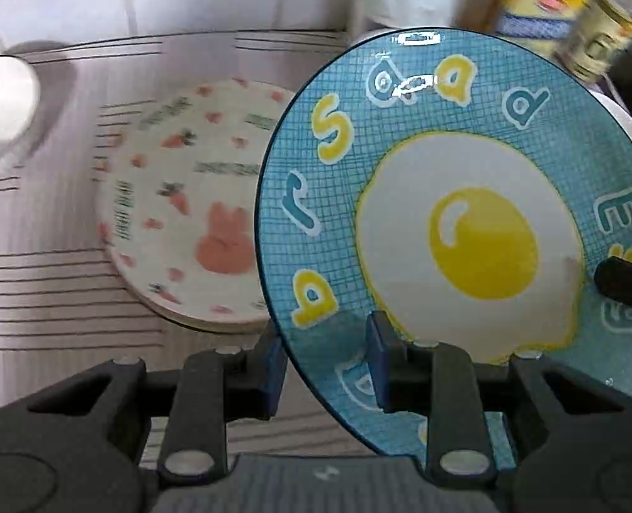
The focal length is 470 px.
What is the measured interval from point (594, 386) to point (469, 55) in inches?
6.71

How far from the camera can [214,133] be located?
0.37 m

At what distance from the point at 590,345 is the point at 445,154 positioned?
0.11m

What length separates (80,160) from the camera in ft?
1.20

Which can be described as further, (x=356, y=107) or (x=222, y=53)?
(x=222, y=53)

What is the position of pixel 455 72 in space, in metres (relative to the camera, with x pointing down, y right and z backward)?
(-0.084, 0.065, -0.200)

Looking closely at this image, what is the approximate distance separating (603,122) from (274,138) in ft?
0.54

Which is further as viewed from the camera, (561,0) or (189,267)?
(561,0)

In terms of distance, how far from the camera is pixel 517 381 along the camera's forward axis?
0.09m

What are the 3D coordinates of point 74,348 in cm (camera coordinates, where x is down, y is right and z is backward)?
(7.0, -17.7, -31.0)

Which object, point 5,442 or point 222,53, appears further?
point 222,53

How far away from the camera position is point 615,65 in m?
0.59

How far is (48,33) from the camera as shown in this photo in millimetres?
389

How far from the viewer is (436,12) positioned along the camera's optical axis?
0.40 meters

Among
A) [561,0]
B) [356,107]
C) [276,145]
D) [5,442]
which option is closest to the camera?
[5,442]

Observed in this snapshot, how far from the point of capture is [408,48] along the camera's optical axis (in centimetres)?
19.0

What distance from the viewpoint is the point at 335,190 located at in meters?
0.18

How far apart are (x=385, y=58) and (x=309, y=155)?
0.06 meters

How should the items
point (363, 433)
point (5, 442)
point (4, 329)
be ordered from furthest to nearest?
point (4, 329) → point (363, 433) → point (5, 442)

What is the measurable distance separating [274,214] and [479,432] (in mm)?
110

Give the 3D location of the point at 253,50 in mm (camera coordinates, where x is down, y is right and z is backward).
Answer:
(-204, -63, -436)

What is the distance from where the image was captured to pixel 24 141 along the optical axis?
31.3 centimetres

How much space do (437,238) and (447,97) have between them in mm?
67
